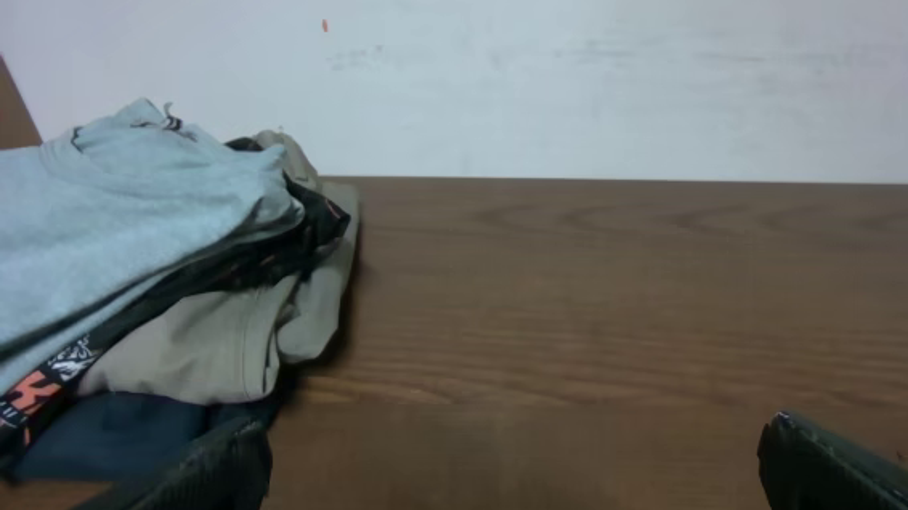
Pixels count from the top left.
The left/right displacement of the cloth at (130, 199) relative to the tool tip is 21.1 cm to the left.
Looking through the camera, the cloth at (130, 199) is about 28.2 cm away.
